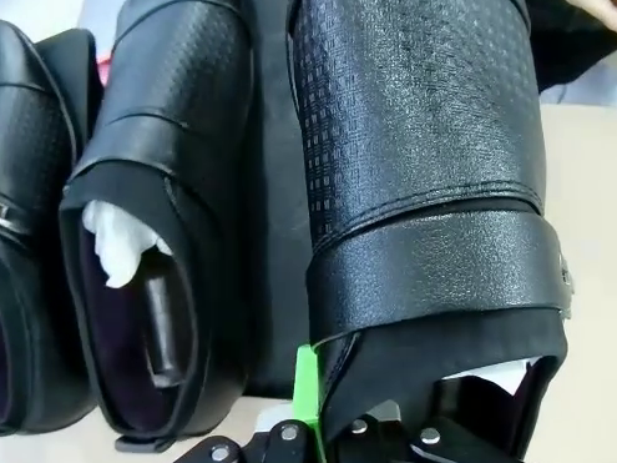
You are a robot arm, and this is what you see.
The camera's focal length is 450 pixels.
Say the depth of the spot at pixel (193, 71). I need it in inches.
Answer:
around 7.4 in
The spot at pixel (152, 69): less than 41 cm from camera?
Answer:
yes
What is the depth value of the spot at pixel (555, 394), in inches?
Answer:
around 10.8 in
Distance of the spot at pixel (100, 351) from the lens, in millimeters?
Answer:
around 189 mm
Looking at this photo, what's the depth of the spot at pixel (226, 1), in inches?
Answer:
around 8.1 in
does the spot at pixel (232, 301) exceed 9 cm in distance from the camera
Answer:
yes
